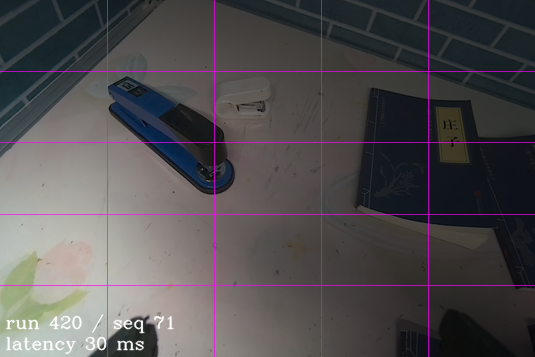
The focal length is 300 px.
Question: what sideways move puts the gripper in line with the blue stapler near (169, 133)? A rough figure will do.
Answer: 12cm left

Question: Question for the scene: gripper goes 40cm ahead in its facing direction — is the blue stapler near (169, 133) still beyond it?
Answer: No

